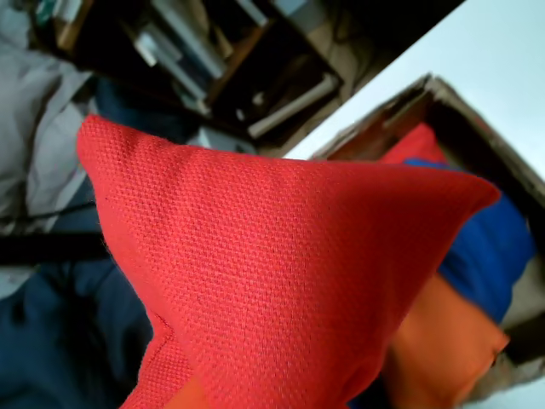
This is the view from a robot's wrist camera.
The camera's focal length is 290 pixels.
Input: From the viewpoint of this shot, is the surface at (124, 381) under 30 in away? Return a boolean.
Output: True
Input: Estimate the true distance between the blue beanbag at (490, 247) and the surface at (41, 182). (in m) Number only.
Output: 1.280
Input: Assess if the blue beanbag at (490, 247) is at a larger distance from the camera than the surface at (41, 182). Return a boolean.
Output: False
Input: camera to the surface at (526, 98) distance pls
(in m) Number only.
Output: 0.208
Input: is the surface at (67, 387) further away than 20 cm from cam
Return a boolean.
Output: True
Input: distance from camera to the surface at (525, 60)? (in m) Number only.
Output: 0.207
